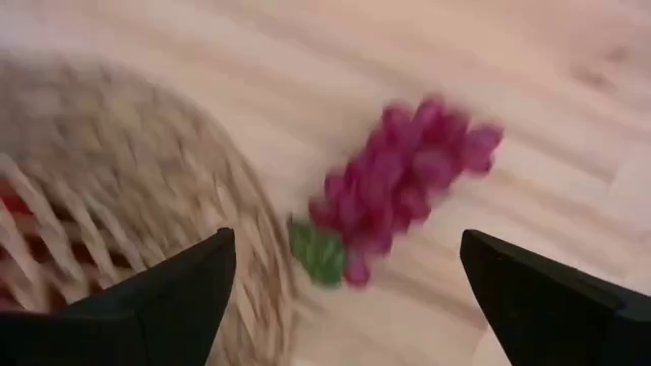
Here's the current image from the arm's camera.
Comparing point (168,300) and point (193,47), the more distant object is point (193,47).
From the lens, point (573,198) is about 20.4 cm away.
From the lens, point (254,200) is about 22.8 cm away.
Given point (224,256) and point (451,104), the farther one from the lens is point (451,104).
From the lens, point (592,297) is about 6.3 cm away.
